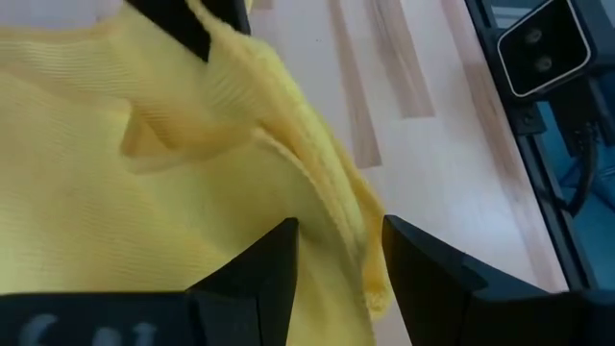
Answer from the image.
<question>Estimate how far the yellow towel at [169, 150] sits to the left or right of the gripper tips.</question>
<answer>7.4 centimeters left</answer>
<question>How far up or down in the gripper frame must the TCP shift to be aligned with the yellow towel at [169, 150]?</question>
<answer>1.9 centimeters up</answer>
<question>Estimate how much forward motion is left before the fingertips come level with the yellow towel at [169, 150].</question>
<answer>~3.8 centimeters</answer>
